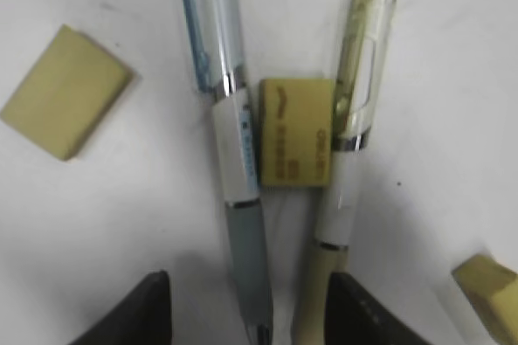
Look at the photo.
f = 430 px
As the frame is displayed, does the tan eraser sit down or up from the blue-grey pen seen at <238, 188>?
Up.
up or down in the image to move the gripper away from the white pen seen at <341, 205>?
Down.
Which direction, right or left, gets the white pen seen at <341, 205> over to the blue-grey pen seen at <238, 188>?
Left.
